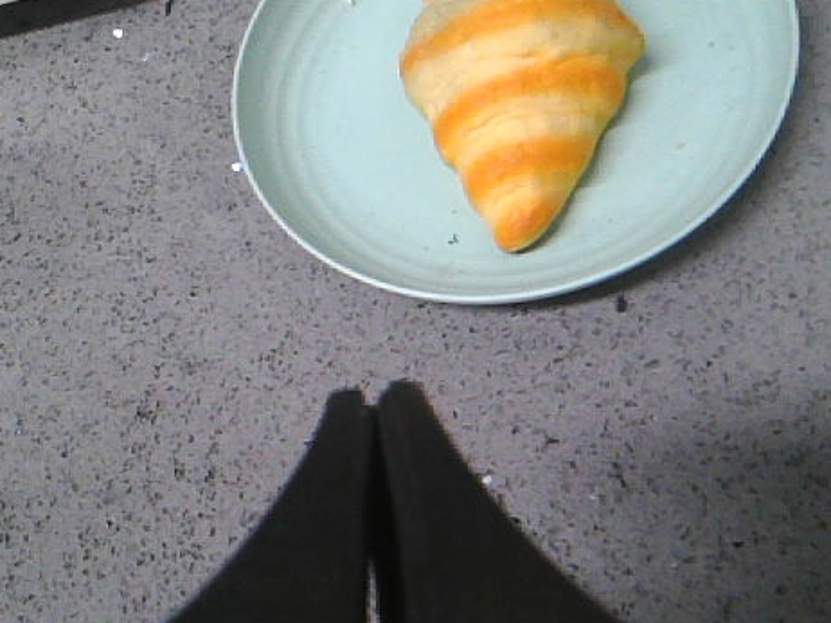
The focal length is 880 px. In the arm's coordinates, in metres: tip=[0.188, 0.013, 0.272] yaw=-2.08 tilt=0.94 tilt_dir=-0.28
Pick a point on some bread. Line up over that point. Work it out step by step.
Bread: pixel (522, 51)
Going straight down, the gripper lands at: (561, 605)
Offset right in the picture ~ 0.015 m (measured parallel to the ground, though from here the point appears left of the landing spot)
Offset up in the picture ~ 0.162 m
Picture right, in the arm's axes = (cos(yaw), sin(yaw)) = (cos(-2.08), sin(-2.08)) = (-0.487, -0.873)
Picture up, in the arm's axes = (-sin(yaw), cos(yaw)) = (0.873, -0.487)
Move = offset right * picture right + offset up * picture up = 0.015 * (-0.487, -0.873) + 0.162 * (0.873, -0.487) = (0.134, -0.092) m
Target = tip + move = (0.188, 0.013) + (0.134, -0.092) = (0.322, -0.079) m
Length of the move = sqrt(0.134**2 + (-0.092)**2) = 0.163 m
Already lined up (within 0.02 m)? 0.163 >= 0.02, so no
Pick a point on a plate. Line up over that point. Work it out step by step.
Plate: pixel (342, 161)
Going straight down, the gripper lands at: (561, 605)
Offset right in the picture ~ -0.062 m
Offset up in the picture ~ 0.161 m
Picture right, in the arm's axes = (cos(yaw), sin(yaw)) = (cos(-2.08), sin(-2.08)) = (-0.487, -0.873)
Picture up, in the arm's axes = (-sin(yaw), cos(yaw)) = (0.873, -0.487)
Move = offset right * picture right + offset up * picture up = -0.062 * (-0.487, -0.873) + 0.161 * (0.873, -0.487) = (0.171, -0.024) m
Target = tip + move = (0.188, 0.013) + (0.171, -0.024) = (0.359, -0.011) m
Length of the move = sqrt(0.171**2 + (-0.024)**2) = 0.173 m
Already lined up (within 0.02 m)? 0.173 >= 0.02, so no
